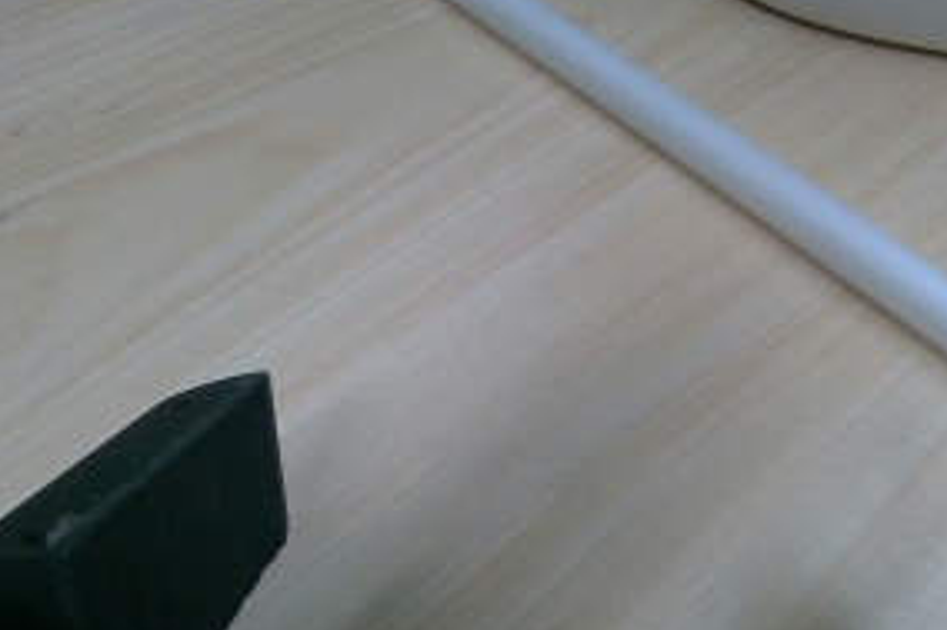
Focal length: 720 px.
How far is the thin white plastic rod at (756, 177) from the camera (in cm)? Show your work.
Physical size ≈ 1.1 cm
Edge pixels: (741, 201), (771, 157)
Size in the image = √((771 - 741)² + (201 - 157)²) = 53 px
Distance from the camera = focal length × physical size / size in the image = 720 × 1.1 / 53 = 14.9 cm
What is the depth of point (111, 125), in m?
0.16
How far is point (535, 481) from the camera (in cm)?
12.3
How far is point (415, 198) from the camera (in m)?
0.15
